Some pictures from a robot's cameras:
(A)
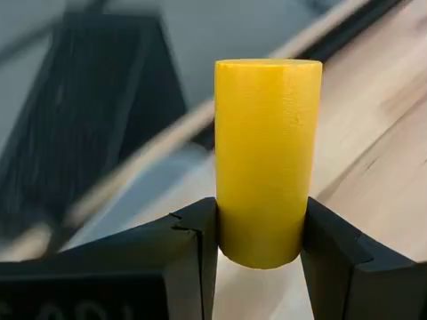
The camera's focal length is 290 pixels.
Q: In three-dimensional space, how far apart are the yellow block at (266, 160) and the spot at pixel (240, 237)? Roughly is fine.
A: 25 mm
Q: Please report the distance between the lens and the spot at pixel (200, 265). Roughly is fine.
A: 71 mm
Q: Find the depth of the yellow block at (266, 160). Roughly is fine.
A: 76 mm
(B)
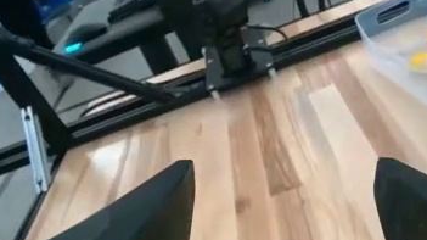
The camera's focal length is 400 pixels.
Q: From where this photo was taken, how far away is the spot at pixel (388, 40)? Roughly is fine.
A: 593 mm
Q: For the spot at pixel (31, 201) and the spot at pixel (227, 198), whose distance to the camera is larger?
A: the spot at pixel (31, 201)
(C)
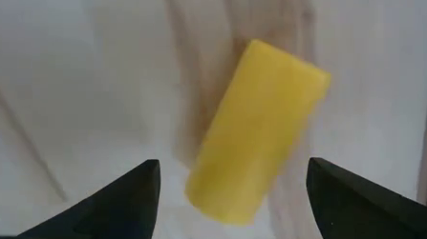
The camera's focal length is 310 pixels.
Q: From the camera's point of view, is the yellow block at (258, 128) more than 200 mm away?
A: no
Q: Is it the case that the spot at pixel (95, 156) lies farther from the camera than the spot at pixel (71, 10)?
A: yes
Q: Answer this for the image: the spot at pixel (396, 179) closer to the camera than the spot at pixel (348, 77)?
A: no
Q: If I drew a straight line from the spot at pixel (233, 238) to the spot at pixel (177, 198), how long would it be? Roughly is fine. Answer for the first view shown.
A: 183 mm
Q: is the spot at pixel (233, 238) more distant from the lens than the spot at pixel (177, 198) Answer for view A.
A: no
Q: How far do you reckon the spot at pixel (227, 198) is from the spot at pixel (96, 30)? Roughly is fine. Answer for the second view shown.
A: 796 mm
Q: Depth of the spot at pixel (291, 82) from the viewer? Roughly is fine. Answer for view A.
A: 71 mm
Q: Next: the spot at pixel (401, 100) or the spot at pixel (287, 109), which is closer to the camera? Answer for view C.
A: the spot at pixel (287, 109)
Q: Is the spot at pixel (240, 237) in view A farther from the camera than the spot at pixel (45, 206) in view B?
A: no
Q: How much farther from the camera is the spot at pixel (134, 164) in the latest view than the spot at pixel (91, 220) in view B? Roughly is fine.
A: 49 mm
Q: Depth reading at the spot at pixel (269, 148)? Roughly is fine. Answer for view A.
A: 75 mm
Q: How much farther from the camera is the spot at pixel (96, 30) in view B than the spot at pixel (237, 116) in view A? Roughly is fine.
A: 1045 mm
